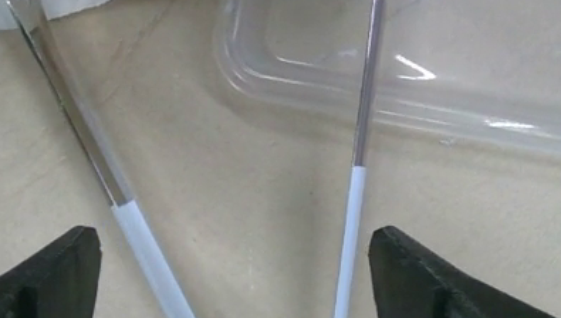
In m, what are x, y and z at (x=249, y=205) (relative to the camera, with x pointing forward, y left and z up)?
(0.257, 0.014, -0.019)

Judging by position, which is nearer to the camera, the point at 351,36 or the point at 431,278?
the point at 431,278

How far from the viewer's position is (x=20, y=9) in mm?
259

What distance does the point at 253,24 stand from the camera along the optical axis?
262 millimetres

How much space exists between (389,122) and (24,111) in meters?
0.155

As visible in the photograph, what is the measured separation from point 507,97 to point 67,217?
19.2 centimetres

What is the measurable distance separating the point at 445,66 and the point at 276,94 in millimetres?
72

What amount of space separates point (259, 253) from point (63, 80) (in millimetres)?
112

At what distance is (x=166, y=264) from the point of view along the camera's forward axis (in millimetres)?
255

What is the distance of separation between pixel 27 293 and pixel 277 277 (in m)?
0.165

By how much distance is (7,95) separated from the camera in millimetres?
257

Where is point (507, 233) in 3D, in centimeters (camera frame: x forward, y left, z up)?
(25.9, -9.4, -3.1)

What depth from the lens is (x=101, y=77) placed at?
0.850 ft

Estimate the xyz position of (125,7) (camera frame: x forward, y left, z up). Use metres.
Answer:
(0.262, 0.067, 0.065)

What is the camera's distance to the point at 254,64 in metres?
0.261

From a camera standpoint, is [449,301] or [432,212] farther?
[432,212]

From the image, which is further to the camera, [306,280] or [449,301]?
[306,280]

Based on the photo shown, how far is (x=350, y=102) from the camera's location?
261 millimetres

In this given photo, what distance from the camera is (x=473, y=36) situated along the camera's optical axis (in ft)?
0.867

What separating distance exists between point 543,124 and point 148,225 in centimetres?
17.0

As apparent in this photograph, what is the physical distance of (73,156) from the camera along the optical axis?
0.842 feet
